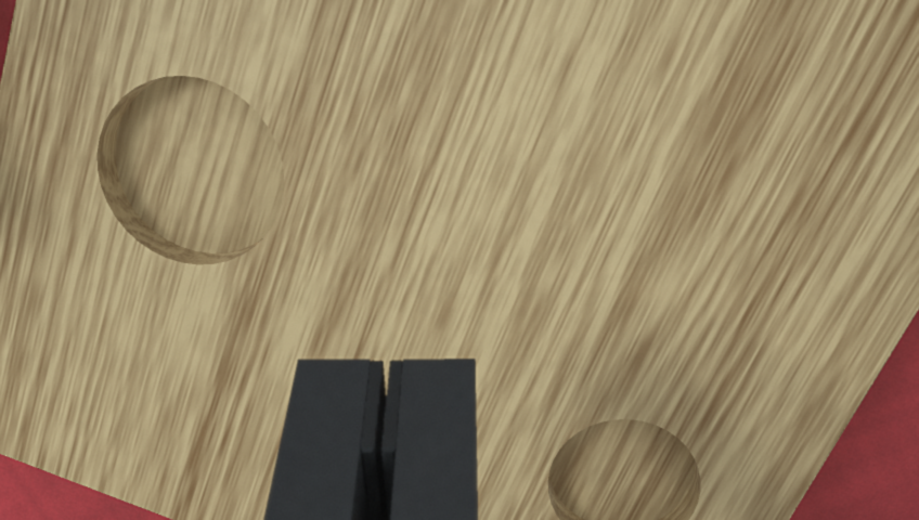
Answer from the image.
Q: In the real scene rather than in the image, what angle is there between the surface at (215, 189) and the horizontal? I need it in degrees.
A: About 0 degrees
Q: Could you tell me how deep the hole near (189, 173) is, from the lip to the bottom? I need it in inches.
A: About 0.3 inches
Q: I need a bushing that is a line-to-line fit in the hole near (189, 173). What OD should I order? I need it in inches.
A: About 1.5 inches
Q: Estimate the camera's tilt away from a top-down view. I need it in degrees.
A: About 19 degrees
